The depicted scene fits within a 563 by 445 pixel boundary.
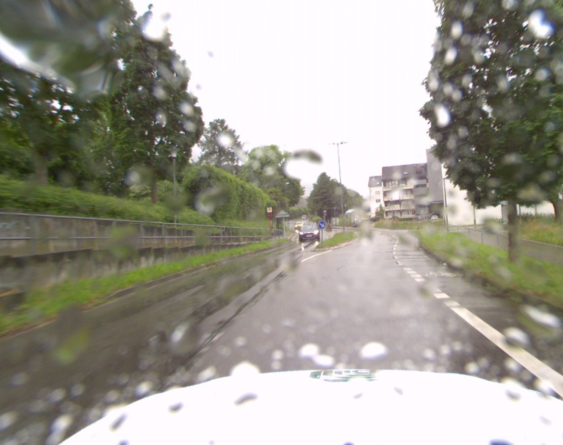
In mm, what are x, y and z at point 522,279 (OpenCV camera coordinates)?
(4964, 1169, 7848)

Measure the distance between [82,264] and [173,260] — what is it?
16.0 ft

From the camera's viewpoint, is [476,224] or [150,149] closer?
[150,149]

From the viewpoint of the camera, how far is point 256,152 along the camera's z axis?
7743 cm

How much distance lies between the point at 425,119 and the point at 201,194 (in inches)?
836

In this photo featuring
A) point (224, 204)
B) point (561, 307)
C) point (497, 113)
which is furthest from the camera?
point (224, 204)

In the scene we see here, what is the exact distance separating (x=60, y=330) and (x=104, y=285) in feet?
7.10

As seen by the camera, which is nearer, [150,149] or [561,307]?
[561,307]

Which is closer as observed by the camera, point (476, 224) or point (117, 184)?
point (117, 184)

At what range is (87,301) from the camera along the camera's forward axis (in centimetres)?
942

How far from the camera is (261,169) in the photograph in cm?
7650

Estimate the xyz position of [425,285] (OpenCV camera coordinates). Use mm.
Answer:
(3385, 1439, 9254)

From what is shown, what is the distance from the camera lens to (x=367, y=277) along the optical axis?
35.2 feet

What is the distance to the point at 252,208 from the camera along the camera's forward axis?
45.9 m

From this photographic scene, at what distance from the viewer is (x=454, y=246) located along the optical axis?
17120mm

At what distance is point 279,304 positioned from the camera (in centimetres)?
774

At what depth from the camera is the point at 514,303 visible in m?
7.20

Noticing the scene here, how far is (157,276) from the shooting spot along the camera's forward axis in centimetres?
1284

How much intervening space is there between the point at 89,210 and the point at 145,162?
32.6 feet

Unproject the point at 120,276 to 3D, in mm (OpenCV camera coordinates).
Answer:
(-4305, 1461, 12074)

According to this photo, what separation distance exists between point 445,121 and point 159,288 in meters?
10.2

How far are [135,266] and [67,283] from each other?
2974 mm

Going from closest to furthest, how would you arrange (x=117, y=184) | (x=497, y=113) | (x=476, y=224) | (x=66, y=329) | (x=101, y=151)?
1. (x=66, y=329)
2. (x=497, y=113)
3. (x=101, y=151)
4. (x=117, y=184)
5. (x=476, y=224)
